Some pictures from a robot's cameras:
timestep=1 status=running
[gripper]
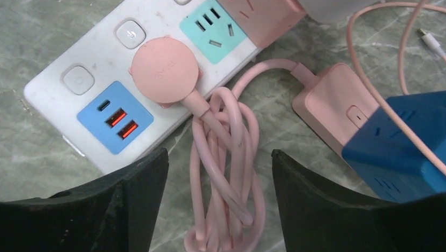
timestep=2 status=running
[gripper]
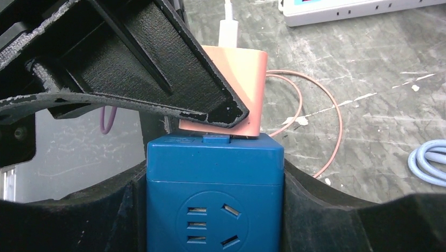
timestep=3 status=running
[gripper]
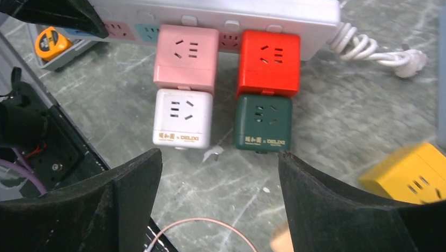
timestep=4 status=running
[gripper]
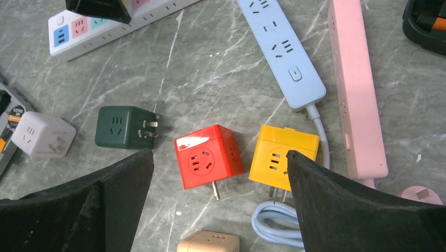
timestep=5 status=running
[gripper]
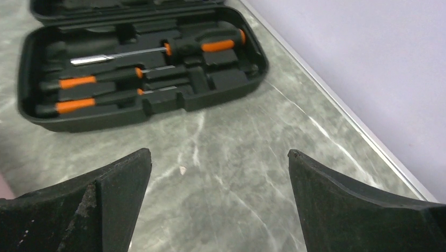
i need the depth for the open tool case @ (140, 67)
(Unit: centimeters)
26.2
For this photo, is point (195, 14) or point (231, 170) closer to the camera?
point (231, 170)
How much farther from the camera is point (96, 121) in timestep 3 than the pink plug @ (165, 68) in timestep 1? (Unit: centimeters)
24.0
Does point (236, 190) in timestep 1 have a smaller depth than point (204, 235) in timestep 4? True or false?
true
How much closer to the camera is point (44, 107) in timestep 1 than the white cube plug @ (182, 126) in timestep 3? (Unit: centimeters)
8.9
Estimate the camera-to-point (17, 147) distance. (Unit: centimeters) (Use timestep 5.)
22.3
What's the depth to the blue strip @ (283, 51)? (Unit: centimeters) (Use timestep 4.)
27.7
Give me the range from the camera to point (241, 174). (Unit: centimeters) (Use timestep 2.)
9.4
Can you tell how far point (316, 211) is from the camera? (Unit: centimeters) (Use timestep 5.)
10.0
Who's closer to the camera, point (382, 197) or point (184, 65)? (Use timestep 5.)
point (382, 197)
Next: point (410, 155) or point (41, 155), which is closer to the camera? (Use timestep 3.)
point (410, 155)
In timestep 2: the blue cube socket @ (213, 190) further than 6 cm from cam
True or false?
true
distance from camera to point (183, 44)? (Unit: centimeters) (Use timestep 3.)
22.4
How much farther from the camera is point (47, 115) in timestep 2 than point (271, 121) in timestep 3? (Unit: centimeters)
30.5
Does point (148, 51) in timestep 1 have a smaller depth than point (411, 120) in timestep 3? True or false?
true
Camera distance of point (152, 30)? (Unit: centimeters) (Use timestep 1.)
14.3
